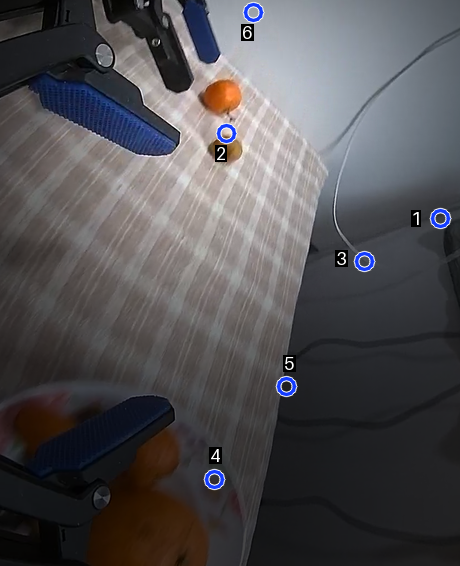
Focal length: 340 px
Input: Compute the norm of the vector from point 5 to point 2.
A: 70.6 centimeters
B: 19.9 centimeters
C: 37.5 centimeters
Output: C
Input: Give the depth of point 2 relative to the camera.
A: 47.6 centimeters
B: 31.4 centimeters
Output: B
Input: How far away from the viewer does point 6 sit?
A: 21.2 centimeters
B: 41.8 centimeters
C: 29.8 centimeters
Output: C
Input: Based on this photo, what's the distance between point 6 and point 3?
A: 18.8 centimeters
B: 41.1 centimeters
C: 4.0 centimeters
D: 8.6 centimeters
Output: B
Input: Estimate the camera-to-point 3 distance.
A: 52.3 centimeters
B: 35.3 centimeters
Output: A
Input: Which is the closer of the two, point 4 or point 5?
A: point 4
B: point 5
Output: A
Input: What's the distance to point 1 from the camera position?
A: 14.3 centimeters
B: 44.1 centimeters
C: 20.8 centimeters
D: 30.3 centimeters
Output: B
